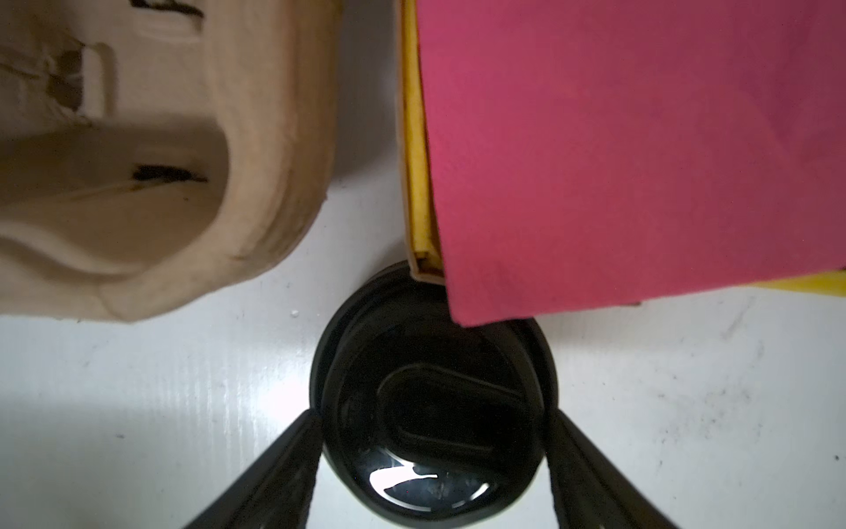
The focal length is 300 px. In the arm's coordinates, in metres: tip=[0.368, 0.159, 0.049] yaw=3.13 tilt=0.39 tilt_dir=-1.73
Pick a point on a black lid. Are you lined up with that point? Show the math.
Black lid: pixel (430, 385)
Going straight down, the gripper lands at: (429, 425)
Gap right in the picture ≈ 0.000 m
Gap up in the picture ≈ 0.012 m
Picture right, in the arm's axes = (cos(yaw), sin(yaw)) = (cos(3.13), sin(3.13)) = (-1.000, 0.012)
Picture up, in the arm's axes = (-sin(yaw), cos(yaw)) = (-0.012, -1.000)
Move = gap right * picture right + gap up * picture up = 0.000 * (-1.000, 0.012) + 0.012 * (-0.012, -1.000) = (0.000, -0.012) m
Goal = tip + move = (0.368, 0.159) + (0.000, -0.012) = (0.368, 0.147) m
Length of the move = sqrt(0.000^2 + (-0.012)^2) = 0.012 m
Lined up (within 0.02 m)? 0.012 < 0.02, so yes
